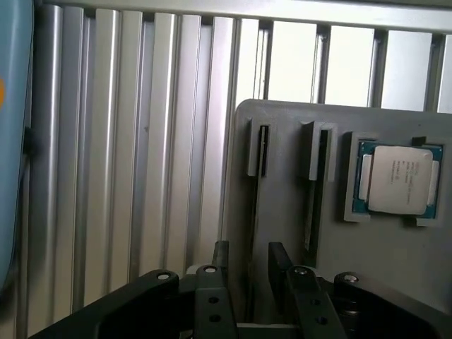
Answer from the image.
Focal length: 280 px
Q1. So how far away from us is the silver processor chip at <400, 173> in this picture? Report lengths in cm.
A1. Depth: 17.3 cm.

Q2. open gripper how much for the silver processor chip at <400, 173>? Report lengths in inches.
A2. Around 1.5 in, I'd say.

